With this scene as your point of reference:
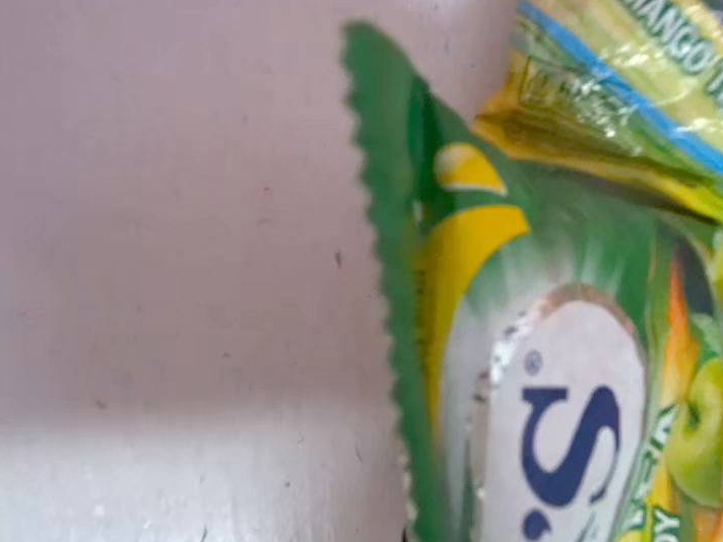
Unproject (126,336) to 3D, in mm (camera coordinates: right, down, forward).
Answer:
(-41, 11, 131)

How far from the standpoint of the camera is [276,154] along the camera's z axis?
0.431 feet

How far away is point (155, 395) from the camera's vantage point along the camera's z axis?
0.133 metres

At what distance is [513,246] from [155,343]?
0.079 metres

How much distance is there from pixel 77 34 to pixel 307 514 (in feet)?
0.301

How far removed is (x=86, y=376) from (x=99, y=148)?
0.123ft

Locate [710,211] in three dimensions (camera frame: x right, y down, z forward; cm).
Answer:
(7.1, -1.1, 12.9)

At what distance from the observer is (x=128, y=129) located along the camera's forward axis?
0.126 meters

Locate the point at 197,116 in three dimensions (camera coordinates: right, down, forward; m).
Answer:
(-0.027, -0.025, 0.128)

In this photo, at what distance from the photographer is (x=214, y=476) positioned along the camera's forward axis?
0.451ft

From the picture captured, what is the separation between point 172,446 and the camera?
135mm

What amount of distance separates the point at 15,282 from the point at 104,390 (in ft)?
0.073

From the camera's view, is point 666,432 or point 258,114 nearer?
point 666,432

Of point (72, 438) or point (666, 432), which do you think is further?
point (72, 438)

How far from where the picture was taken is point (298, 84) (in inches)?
5.13

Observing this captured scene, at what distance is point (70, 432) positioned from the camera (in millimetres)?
132

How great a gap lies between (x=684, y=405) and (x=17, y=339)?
0.377ft

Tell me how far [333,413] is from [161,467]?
0.109 ft

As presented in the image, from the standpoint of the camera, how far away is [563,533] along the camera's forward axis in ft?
0.254

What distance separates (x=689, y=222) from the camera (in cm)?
12.6
